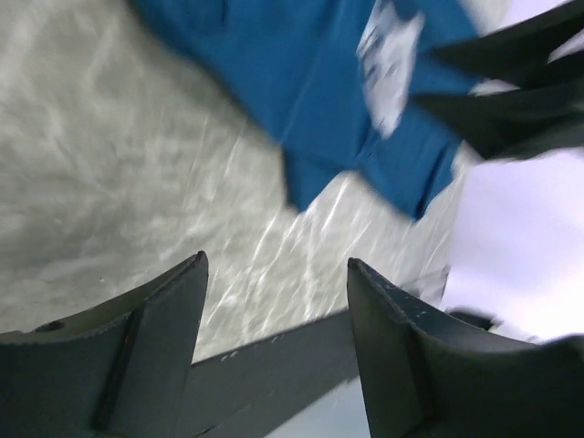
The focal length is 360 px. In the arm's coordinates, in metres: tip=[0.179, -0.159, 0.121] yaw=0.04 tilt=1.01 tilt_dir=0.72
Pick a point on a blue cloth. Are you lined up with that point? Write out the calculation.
Blue cloth: pixel (283, 54)
Where the gripper would land if lowered vertically: (141, 212)
Error right in the picture ≈ 0.116 m
Error up in the picture ≈ 0.098 m
Picture right, in the arm's axes = (cos(yaw), sin(yaw)) = (cos(0.04), sin(0.04)) = (0.999, 0.040)
Picture up, in the arm's axes = (-sin(yaw), cos(yaw)) = (-0.040, 0.999)
Move = error right × picture right + error up × picture up = 0.116 × (0.999, 0.040) + 0.098 × (-0.040, 0.999) = (0.112, 0.103) m
New position = tip + move = (0.179, -0.159) + (0.112, 0.103) = (0.291, -0.056) m
Length of the move = √(0.112² + 0.103²) = 0.152 m
Lined up (within 0.02 m)? 0.152 ≥ 0.02, so no
